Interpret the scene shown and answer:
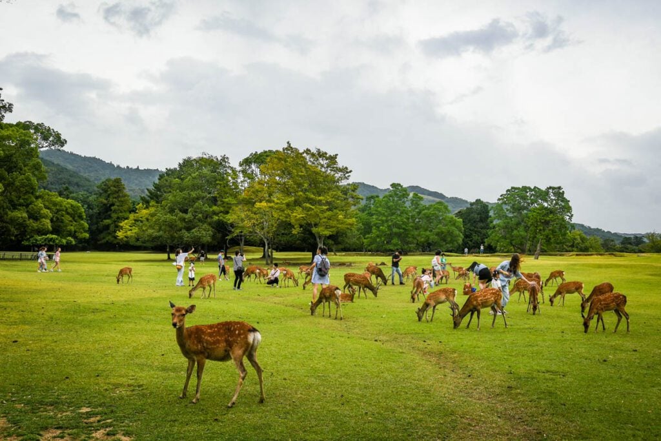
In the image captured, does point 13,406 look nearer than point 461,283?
Yes

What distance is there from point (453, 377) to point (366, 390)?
6.52ft

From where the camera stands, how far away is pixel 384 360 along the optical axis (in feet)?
31.9

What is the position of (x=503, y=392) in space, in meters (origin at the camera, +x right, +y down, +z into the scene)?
(3.04, 3.02, 7.91)

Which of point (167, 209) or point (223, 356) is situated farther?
point (167, 209)

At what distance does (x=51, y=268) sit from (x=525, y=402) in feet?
123

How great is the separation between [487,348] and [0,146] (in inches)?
1738

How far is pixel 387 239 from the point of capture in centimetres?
7294

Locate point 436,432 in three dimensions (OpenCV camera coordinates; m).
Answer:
(1.46, 2.91, 6.20)

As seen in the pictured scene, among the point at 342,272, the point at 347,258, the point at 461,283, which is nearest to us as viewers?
the point at 461,283

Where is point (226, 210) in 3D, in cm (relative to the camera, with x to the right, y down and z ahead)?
(-1303, -130, 5678)

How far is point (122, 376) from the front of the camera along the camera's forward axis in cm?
818

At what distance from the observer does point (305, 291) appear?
75.8ft

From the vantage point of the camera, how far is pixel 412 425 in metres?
6.40

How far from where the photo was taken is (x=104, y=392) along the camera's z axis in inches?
290

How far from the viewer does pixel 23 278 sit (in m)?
25.1

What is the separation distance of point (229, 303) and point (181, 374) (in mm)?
9363

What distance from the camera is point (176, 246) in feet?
223

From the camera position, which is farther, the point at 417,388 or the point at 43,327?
the point at 43,327

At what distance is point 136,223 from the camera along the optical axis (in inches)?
2773

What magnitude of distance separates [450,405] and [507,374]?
2247 mm

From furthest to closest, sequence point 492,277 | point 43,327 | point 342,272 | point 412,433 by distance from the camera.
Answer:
point 342,272, point 492,277, point 43,327, point 412,433

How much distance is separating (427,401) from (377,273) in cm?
1756
